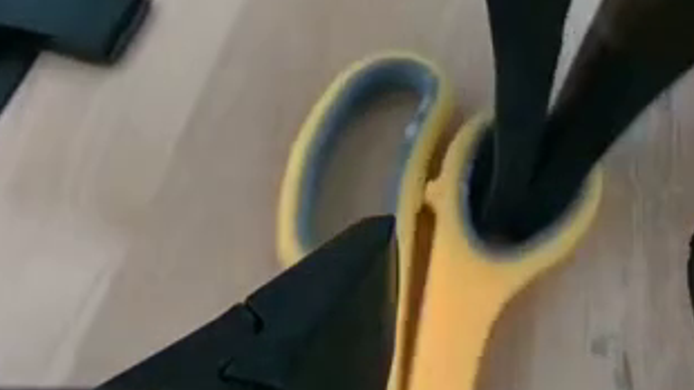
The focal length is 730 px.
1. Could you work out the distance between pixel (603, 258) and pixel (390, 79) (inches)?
2.7 inches
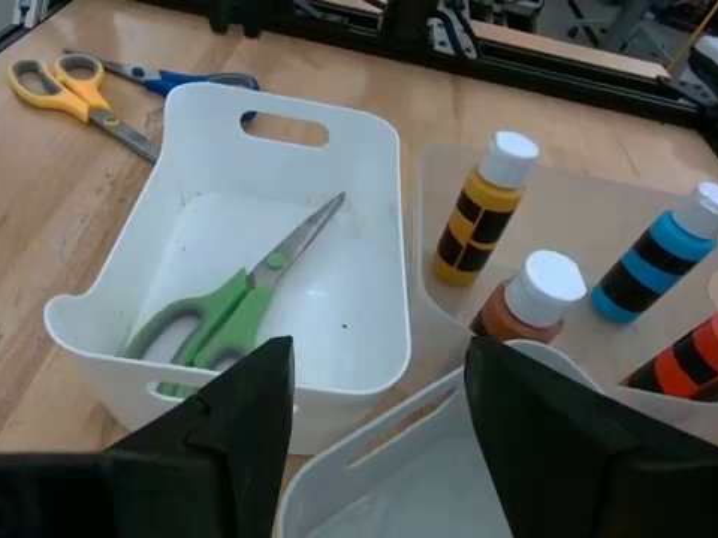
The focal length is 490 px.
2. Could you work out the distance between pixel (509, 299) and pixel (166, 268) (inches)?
7.6 inches
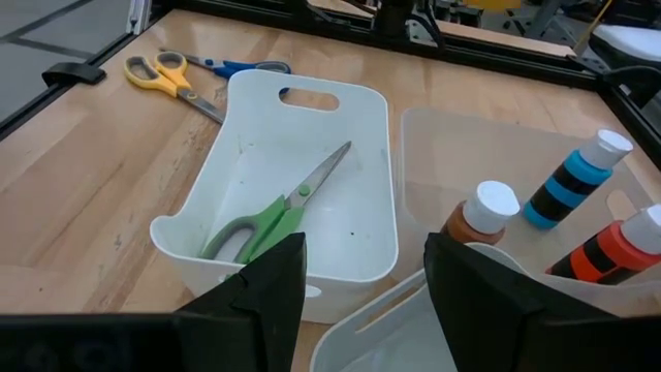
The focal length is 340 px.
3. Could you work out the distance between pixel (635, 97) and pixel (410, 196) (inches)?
19.7 inches
